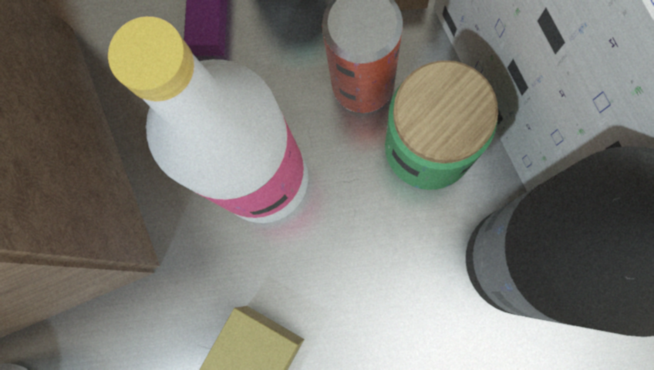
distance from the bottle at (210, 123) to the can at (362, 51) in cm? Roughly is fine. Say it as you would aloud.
fifteen centimetres
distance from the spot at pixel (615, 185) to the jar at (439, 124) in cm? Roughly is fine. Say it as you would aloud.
seventeen centimetres
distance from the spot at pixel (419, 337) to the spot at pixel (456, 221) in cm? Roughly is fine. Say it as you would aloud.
ten centimetres
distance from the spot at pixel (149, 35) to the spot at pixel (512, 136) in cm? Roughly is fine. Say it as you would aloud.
thirty-three centimetres
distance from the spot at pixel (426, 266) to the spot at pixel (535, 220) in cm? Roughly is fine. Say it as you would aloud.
twenty-three centimetres
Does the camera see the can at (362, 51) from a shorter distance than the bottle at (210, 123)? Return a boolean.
false
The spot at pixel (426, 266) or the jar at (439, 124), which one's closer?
the jar at (439, 124)
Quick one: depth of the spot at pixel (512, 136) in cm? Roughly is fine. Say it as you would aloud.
fifty-two centimetres
